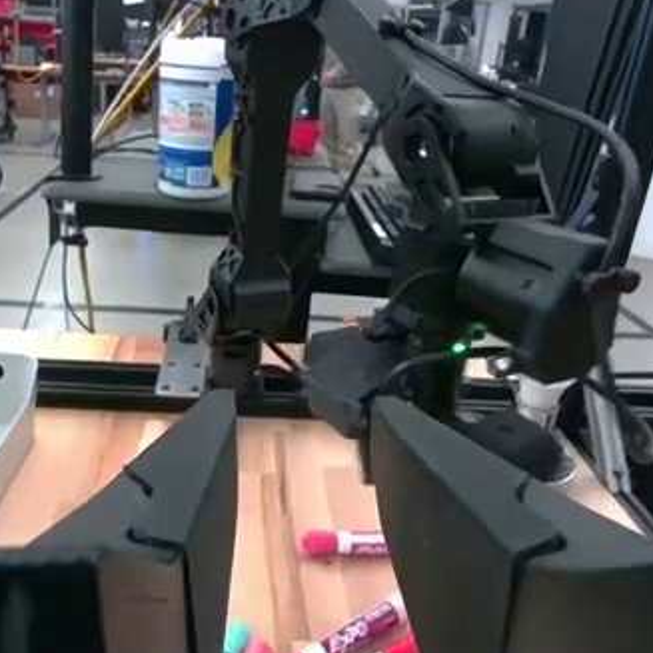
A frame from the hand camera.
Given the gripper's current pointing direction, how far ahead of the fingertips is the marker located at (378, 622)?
Approx. 242 mm.
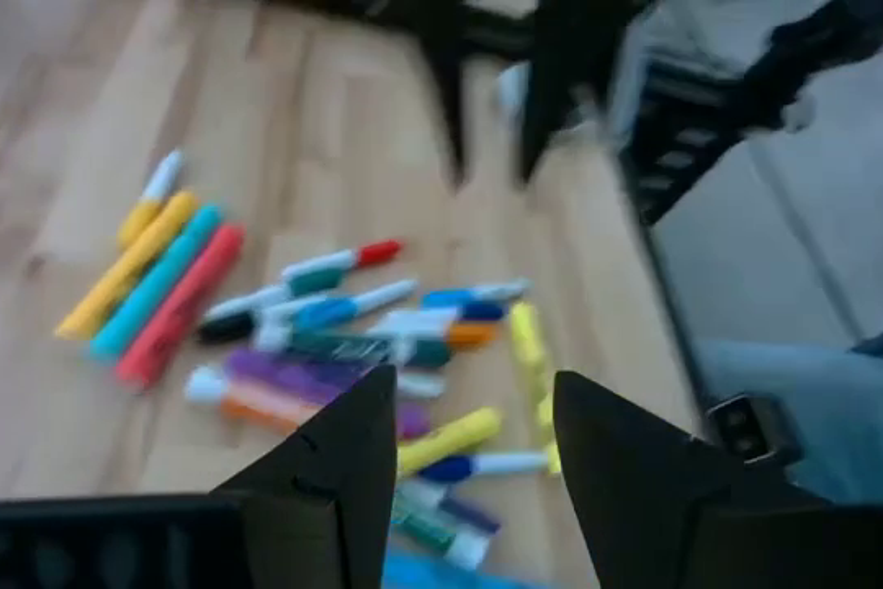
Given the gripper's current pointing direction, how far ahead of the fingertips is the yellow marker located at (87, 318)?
Approx. 163 mm.
